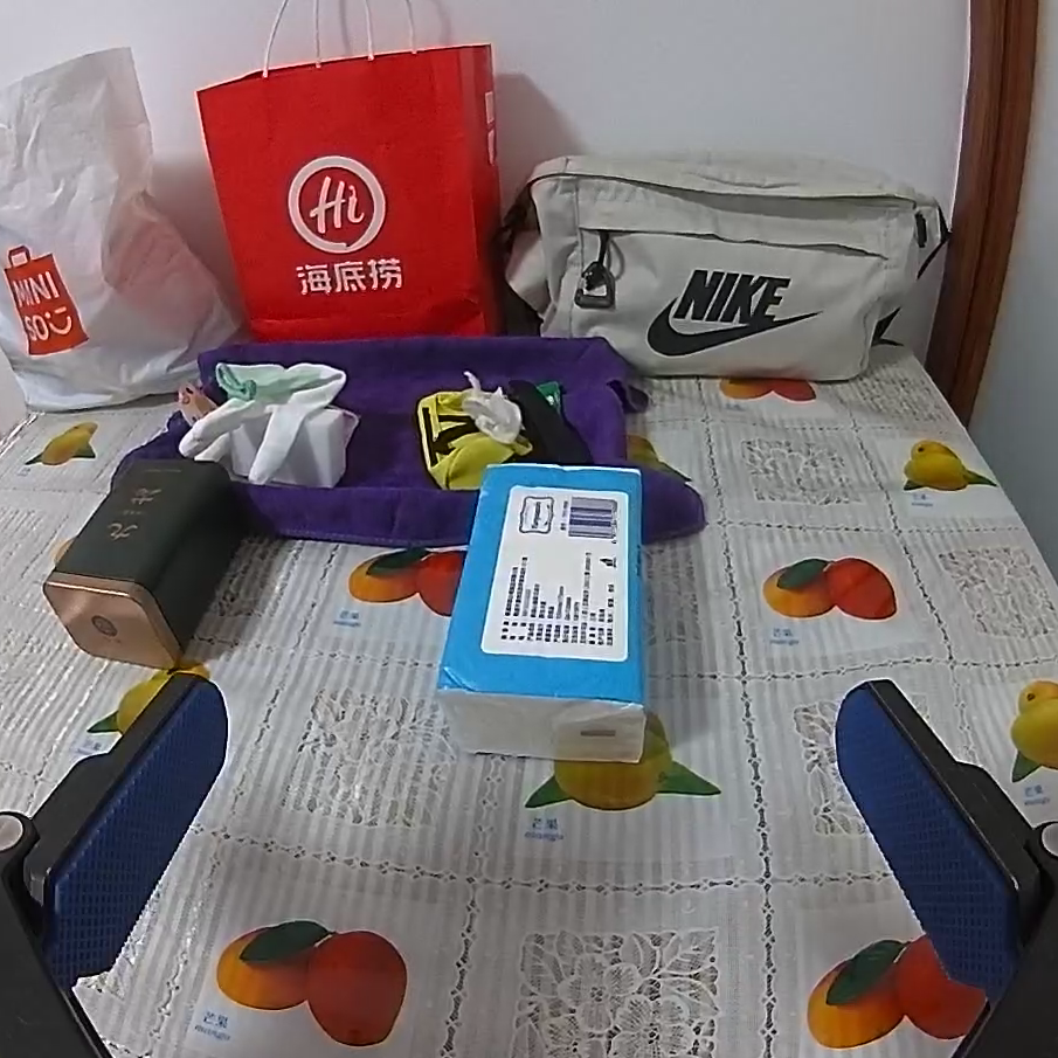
- Suppose you stand behind the camera facing the same way. Which shoulder, left or right, is the grey Nike bag at (696, 262) closer to?
- right
- Which would take more wrapping paper to cover completely, the grey Nike bag at (696, 262) or the blue tissue pack?
- the grey Nike bag
